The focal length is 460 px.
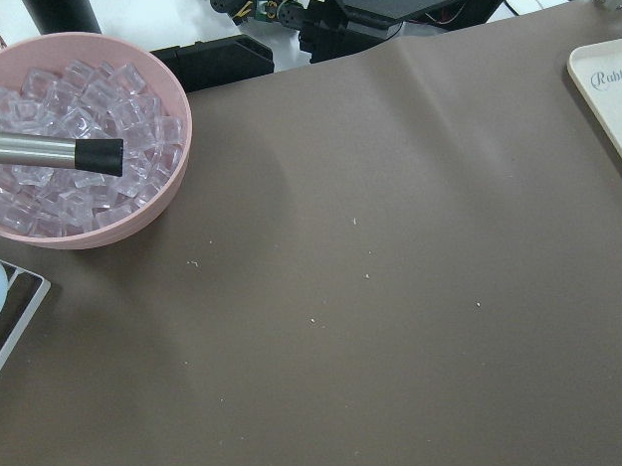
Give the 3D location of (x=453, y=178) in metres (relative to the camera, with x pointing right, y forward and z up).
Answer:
(0.157, 0.510, 0.060)

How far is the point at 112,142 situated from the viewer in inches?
14.89

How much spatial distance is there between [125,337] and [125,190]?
0.427 ft

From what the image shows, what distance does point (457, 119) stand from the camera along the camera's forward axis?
54.2cm

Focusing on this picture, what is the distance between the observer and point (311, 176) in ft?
1.612

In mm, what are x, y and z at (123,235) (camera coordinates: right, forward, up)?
(-156, 386, -2)

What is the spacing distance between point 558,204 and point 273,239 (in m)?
0.320

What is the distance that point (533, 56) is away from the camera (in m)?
0.594

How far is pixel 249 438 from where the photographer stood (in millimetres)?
390

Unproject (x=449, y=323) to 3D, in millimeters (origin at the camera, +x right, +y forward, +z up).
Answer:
(134, 448, -88)

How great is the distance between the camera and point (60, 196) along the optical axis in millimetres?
395

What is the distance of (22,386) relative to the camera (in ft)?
1.264

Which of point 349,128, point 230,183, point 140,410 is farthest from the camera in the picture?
point 349,128

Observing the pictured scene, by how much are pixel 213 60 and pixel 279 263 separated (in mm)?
231

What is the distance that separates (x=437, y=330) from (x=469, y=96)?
290 mm

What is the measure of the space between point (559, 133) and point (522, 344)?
266 mm

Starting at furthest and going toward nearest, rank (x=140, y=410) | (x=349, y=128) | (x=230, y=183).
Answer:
(x=349, y=128) > (x=230, y=183) > (x=140, y=410)

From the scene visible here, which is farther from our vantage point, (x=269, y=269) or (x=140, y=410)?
(x=269, y=269)

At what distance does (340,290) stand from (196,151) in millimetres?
210

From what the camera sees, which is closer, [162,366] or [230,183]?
[162,366]

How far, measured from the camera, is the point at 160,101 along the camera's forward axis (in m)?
0.438

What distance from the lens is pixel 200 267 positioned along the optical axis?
1.447 ft

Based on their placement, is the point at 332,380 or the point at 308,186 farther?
the point at 308,186
